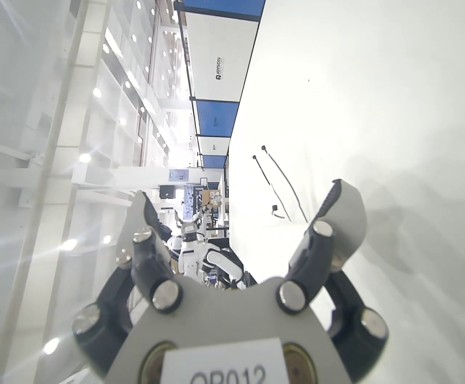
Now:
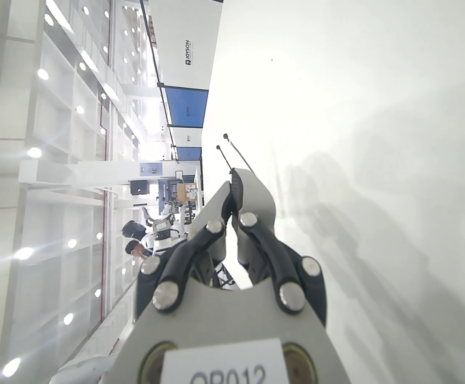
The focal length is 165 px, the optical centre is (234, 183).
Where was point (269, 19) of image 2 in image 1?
[308, 44]
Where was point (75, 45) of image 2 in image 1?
[123, 67]
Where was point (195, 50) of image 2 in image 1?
[226, 66]
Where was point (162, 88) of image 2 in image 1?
[194, 101]
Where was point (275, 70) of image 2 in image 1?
[313, 88]
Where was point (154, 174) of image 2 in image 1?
[181, 179]
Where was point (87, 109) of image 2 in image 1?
[128, 121]
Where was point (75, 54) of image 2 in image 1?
[122, 74]
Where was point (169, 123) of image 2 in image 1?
[197, 133]
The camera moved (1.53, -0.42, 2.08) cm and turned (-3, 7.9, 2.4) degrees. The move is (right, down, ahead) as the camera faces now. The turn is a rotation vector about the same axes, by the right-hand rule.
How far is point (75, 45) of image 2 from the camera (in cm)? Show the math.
Same point in image 1: (123, 67)
Lens distortion: too large to triangulate
Depth: about 492.7 cm
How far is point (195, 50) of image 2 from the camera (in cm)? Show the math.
Same point in image 1: (226, 66)
Lens distortion: small
With the camera's turn undone = (226, 66) rotated by (3, -7.9, -2.4) degrees = (197, 51)
Disparity in x = 197 - 195 = 2 px, too small to triangulate
Depth: about 225.8 cm
